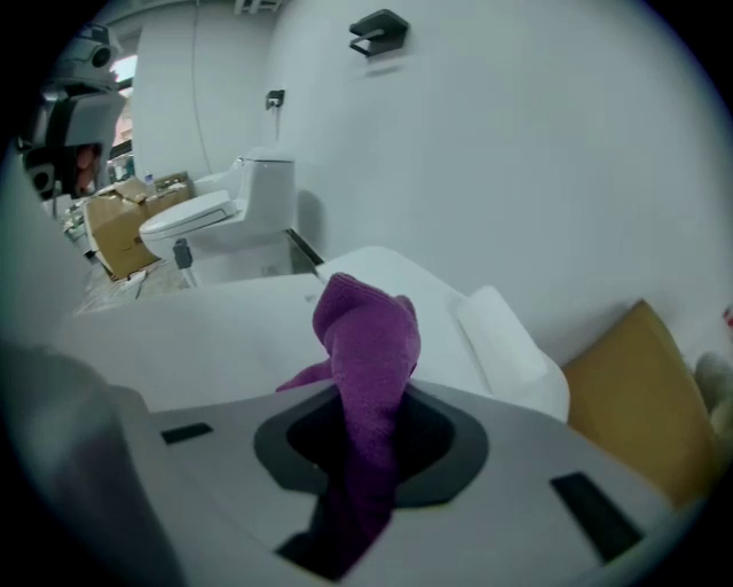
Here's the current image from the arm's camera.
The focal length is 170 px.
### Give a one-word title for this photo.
Bathroom

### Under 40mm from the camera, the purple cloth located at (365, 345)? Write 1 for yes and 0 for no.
0

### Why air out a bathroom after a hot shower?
Airing it out removes moisture and helps prevent mould.

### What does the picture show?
A gripper holds a purple cloth over a smooth white surface, with a white toilet and cardboard boxes in the background.

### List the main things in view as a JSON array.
["purple cloth", "gripper", "toilet", "cardboard boxes", "white bathtub", "white wall"]

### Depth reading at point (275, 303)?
Roughly 188mm

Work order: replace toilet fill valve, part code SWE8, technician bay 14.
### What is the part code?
The part code is SWE8.

